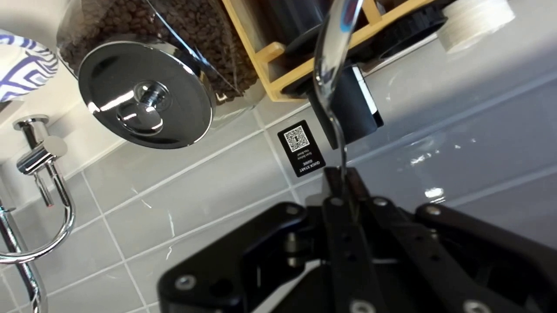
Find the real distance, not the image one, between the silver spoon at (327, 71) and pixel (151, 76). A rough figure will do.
21 centimetres
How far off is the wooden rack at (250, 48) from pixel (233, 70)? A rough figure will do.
3 centimetres
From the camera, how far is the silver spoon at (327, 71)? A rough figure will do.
15 centimetres
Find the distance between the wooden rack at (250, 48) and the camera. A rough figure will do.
34 centimetres
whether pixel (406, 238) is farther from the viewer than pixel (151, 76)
No
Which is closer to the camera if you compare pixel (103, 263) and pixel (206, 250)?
Pixel (206, 250)
